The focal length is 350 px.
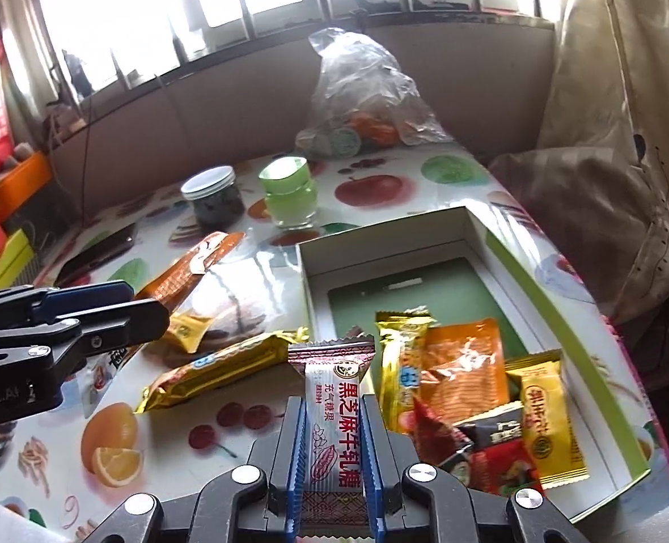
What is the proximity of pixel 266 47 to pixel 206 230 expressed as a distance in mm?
378

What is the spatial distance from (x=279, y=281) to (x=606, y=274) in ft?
1.653

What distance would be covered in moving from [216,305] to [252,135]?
433 millimetres

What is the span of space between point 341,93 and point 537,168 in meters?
0.362

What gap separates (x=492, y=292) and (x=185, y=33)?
69.0 centimetres

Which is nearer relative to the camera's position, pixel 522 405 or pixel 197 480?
pixel 522 405

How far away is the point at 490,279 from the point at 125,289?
25.3 cm

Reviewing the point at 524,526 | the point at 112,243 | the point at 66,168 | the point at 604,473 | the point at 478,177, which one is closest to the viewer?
the point at 524,526

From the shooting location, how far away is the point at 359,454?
0.095 meters

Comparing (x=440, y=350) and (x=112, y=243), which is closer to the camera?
(x=440, y=350)

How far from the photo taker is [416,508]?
63 millimetres

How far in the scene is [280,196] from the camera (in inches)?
14.14

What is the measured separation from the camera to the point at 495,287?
0.810ft

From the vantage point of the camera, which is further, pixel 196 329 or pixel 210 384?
pixel 196 329

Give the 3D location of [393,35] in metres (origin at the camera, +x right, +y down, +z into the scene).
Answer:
(0.106, -0.429, 0.520)

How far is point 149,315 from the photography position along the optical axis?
134 millimetres

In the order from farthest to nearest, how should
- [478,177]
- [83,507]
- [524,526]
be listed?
[478,177]
[83,507]
[524,526]

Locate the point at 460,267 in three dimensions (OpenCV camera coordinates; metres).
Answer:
(0.102, -0.005, 0.271)

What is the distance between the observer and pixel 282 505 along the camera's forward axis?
0.064 metres

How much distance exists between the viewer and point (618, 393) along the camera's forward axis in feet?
0.510

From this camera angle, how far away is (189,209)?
502 millimetres

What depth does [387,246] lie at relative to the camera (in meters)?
0.291

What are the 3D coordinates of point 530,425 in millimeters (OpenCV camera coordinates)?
(101, 75, 144)
